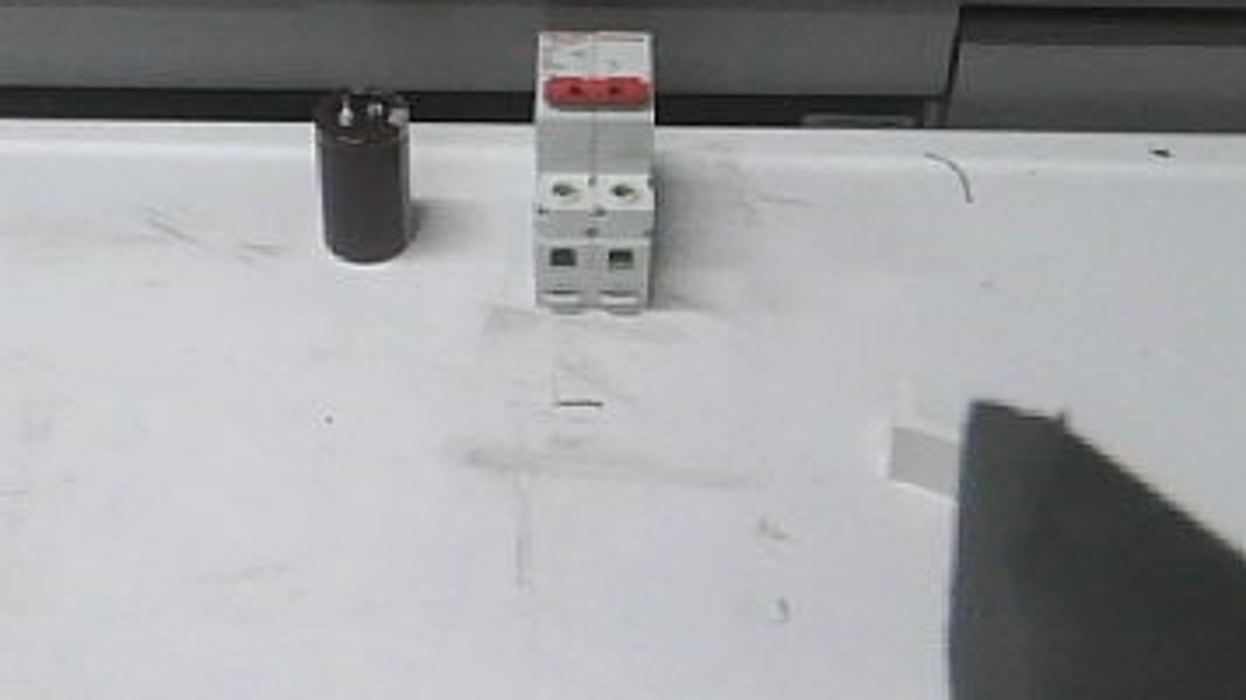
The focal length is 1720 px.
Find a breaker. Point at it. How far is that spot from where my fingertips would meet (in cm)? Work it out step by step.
Where the fingertips would meet: at (481, 579), depth ~ 11.7 cm
Breaker: at (593, 75), depth ~ 50.9 cm
Ahead = object depth - fingertip depth = 50.9 - 11.7 = 39.2 cm
Right of the fingertips ~ 4.3 cm
Down from the fingertips ~ -4.1 cm
Total distance = sqrt(ahead**2 + right**2 + down**2) = sqrt(39.2**2 + 4.3**2 + (-4.1)**2) = 39.6 cm
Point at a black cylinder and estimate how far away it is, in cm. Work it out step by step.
Pixel: (358, 120)
Edges: (361, 91), (366, 259)
Apparent span = sqrt((366 - 361)**2 + (259 - 91)**2) = 168 px
Real span ~ 5.5 cm
Depth = focal length * real span / apparent span = 1720 * 5.5 / 168 = 56.3 cm
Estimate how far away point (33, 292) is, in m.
0.55
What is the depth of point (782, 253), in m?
0.55
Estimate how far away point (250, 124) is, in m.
0.61
